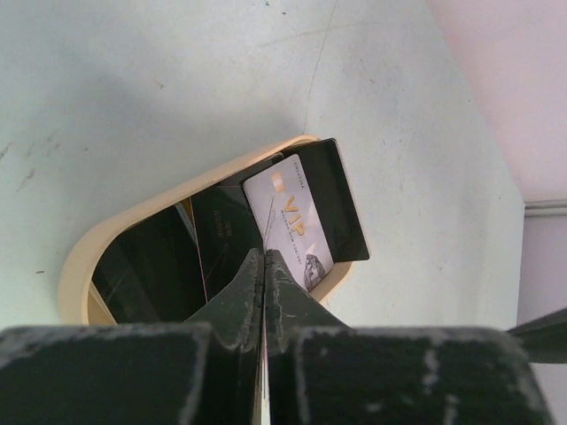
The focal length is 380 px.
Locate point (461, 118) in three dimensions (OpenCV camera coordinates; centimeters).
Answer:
(26.4, -14.1, 57.6)

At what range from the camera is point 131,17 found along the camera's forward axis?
0.206 meters

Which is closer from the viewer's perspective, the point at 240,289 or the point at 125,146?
the point at 240,289

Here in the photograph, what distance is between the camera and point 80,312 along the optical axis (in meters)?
0.139

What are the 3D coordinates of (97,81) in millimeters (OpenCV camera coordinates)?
(-95, -67, 191)

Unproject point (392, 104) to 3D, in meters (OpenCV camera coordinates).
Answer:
(0.118, -0.118, 0.420)

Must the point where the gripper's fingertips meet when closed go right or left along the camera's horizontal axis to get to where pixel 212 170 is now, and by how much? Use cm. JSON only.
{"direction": "left", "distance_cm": 3.5}

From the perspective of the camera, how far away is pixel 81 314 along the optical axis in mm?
138

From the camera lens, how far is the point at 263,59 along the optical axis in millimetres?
280

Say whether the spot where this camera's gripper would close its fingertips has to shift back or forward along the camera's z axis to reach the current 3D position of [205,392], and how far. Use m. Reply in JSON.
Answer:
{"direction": "back", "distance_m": 0.113}

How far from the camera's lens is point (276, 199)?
23.5 centimetres

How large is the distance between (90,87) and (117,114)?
18 mm

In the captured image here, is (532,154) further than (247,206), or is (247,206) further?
(532,154)

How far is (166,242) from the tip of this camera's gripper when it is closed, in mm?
62

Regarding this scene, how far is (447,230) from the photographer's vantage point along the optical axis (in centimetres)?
50.9

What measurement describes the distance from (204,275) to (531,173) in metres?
0.758

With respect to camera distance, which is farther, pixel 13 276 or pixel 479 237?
pixel 479 237

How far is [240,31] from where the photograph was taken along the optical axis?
26.5 centimetres

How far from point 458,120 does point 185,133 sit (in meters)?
0.472

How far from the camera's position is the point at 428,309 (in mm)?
452

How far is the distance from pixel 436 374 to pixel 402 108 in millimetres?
445

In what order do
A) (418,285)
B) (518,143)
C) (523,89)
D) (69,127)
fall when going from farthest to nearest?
(518,143), (523,89), (418,285), (69,127)

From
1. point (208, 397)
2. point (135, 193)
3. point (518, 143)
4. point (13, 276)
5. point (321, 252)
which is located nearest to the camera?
point (208, 397)

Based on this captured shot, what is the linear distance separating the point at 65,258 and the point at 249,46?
7.36 inches

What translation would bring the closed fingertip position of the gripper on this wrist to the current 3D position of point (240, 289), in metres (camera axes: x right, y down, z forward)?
(-0.004, 0.002, -0.047)

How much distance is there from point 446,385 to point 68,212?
0.187 meters

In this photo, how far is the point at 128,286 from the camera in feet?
0.576
